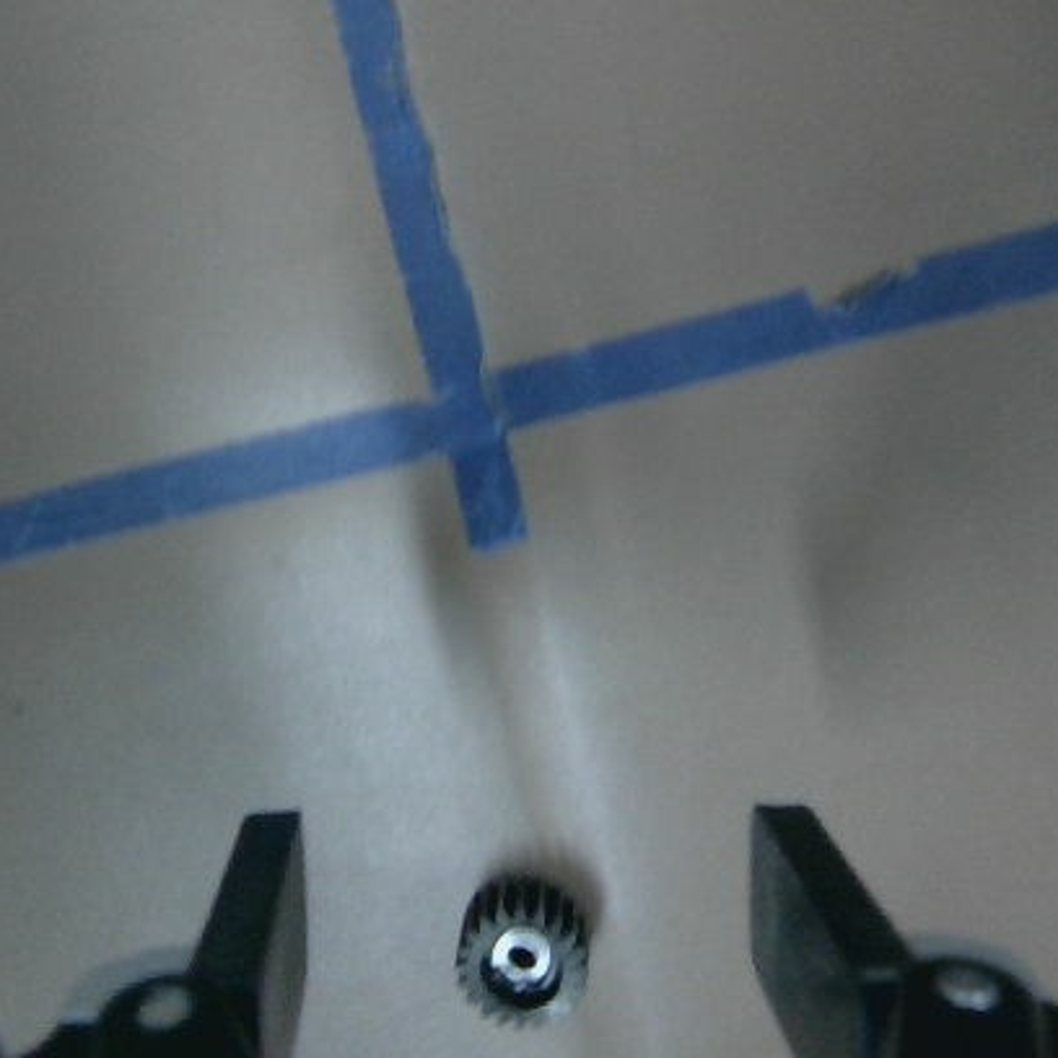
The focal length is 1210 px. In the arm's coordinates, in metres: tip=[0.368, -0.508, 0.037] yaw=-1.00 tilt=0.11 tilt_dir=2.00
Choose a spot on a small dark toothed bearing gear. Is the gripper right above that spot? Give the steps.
Small dark toothed bearing gear: pixel (525, 955)
Spot straight below the gripper: (535, 755)
Offset right in the image ~ -0.003 m
Offset up in the image ~ -0.036 m
Image right, in the arm's axes = (cos(yaw), sin(yaw)) = (cos(-1.00), sin(-1.00)) = (0.540, -0.841)
Image up, in the arm's axes = (-sin(yaw), cos(yaw)) = (0.841, 0.540)
Move = offset right * image right + offset up * image up = -0.003 * (0.540, -0.841) + (-0.036) * (0.841, 0.540) = (-0.032, -0.017) m
Goal = tip + move = (0.368, -0.508) + (-0.032, -0.017) = (0.336, -0.525) m
Length of the move = sqrt((-0.032)**2 + (-0.017)**2) = 0.036 m
Lined up (within 0.02 m)? 0.036 >= 0.02, so no
